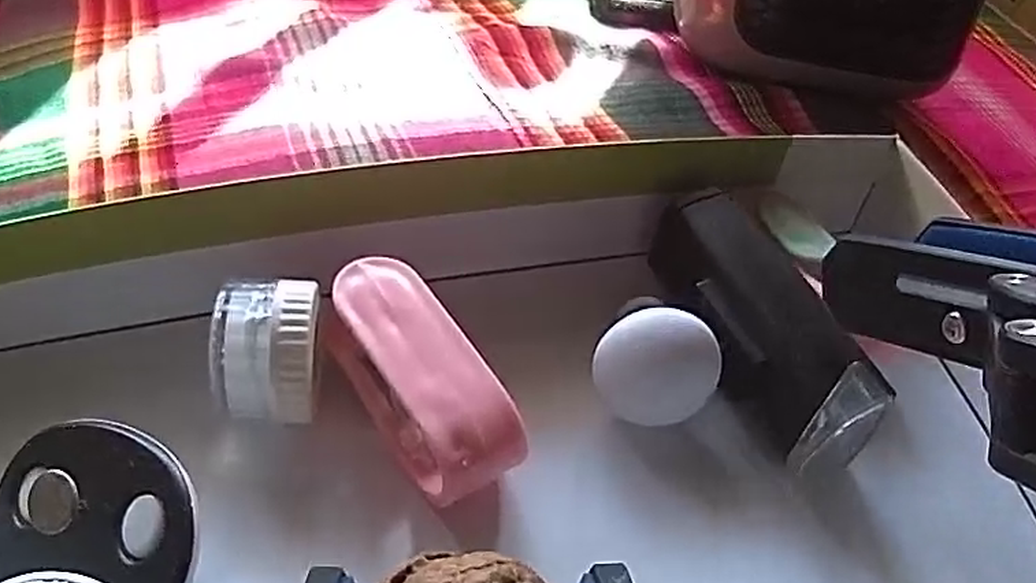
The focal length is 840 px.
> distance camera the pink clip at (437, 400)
Depth: 147 millimetres.
